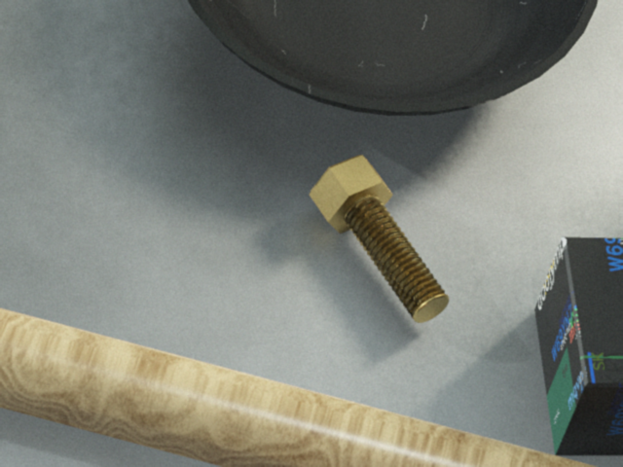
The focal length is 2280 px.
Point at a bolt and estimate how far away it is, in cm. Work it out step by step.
Pixel: (379, 233)
Opposite edges: (330, 167), (436, 315)
Span in the image = sqrt((436 - 330)^2 + (315 - 167)^2) = 182 px
True span: about 5.1 cm
Depth = focal length * true span / span in the image = 2280 * 5.1 / 182 = 63.9 cm
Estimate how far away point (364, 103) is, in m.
0.636
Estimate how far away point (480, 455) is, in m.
0.580
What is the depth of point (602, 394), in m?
0.586
